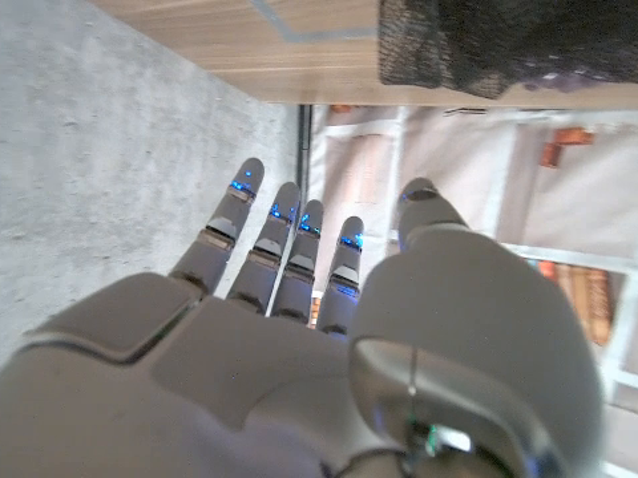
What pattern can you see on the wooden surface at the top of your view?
It has a light wood grain, with a greyish angled line marked on it.
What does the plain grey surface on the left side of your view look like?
It looks like a mottled, concrete-like surface in light grey.
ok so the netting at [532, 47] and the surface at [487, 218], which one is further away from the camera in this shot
The surface at [487, 218]
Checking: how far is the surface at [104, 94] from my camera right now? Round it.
About 39 cm
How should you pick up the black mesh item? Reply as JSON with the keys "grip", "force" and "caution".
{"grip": "pinch a gathered fold between thumb and fingers", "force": "gentle", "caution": "avoid snagging the mesh on your finger joints"}
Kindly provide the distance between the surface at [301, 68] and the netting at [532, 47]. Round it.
About 36 cm
